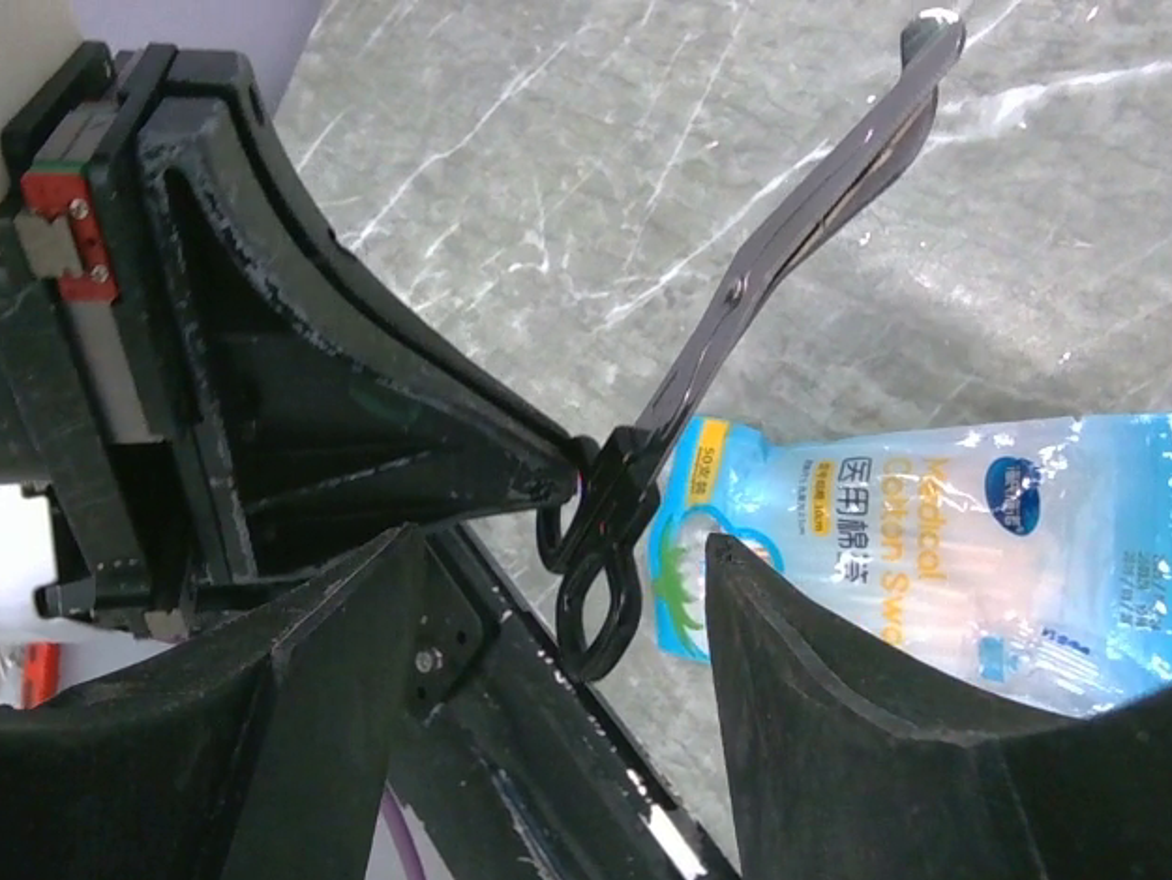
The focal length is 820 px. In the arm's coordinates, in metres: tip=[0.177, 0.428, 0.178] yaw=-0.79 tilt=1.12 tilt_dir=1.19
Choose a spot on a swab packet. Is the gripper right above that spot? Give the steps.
Swab packet: pixel (998, 543)
Spot straight below the gripper: (861, 540)
Gap right in the image: about 0.040 m
Gap up in the image: about 0.000 m
Image right, in the arm's axes = (cos(yaw), sin(yaw)) = (cos(-0.79), sin(-0.79)) = (0.704, -0.710)
Image up, in the arm's axes = (-sin(yaw), cos(yaw)) = (0.710, 0.704)
Move = gap right * image right + gap up * image up = 0.040 * (0.704, -0.710) + 0.000 * (0.710, 0.704) = (0.028, -0.028) m
Goal = tip + move = (0.177, 0.428) + (0.028, -0.028) = (0.205, 0.400) m
Distance to move = sqrt(0.028^2 + (-0.028)^2) = 0.040 m
Lined up (within 0.02 m)? 0.040 >= 0.02, so no
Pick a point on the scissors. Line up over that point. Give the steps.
Scissors: pixel (589, 548)
Spot straight below the gripper: (861, 540)
Gap right in the image: about -0.016 m
Gap up in the image: about -0.001 m
Image right, in the arm's axes = (cos(yaw), sin(yaw)) = (cos(-0.79), sin(-0.79)) = (0.704, -0.710)
Image up, in the arm's axes = (-sin(yaw), cos(yaw)) = (0.710, 0.704)
Move = gap right * image right + gap up * image up = -0.016 * (0.704, -0.710) + (-0.001) * (0.710, 0.704) = (-0.012, 0.011) m
Goal = tip + move = (0.177, 0.428) + (-0.012, 0.011) = (0.165, 0.439) m
Distance to move = sqrt((-0.012)^2 + 0.011^2) = 0.016 m
Lined up to begin with (within 0.02 m)? 0.016 < 0.02, so yes
